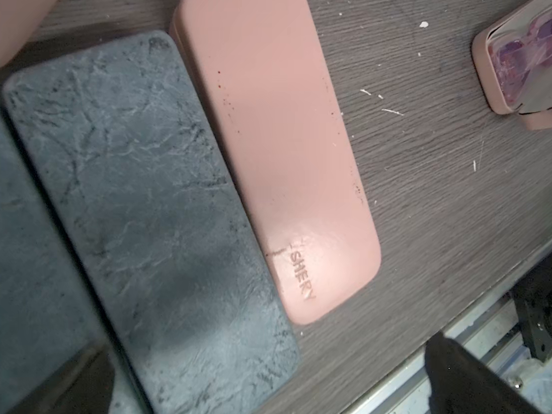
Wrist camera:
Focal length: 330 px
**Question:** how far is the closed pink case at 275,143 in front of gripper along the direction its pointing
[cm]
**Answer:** Approximately 8.4 cm.

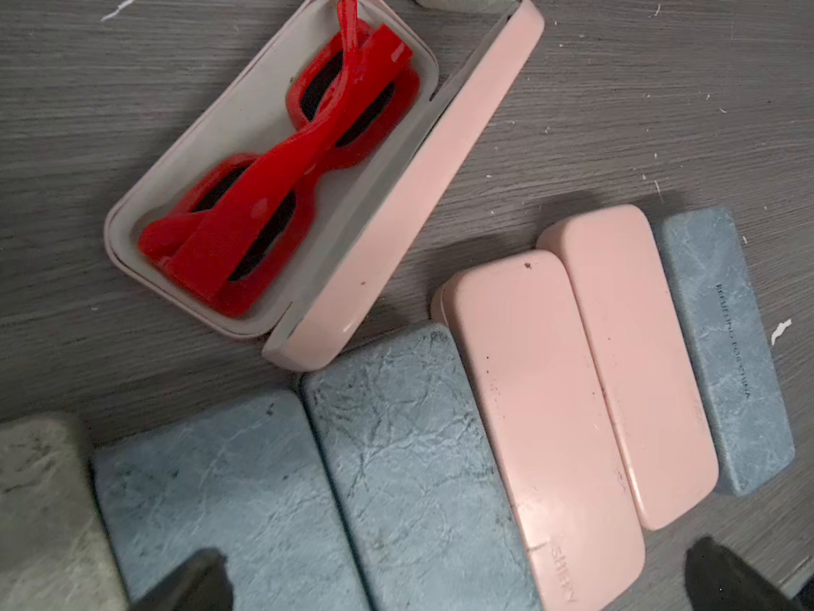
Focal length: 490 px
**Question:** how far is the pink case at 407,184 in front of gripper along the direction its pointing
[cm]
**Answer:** Approximately 9.3 cm.

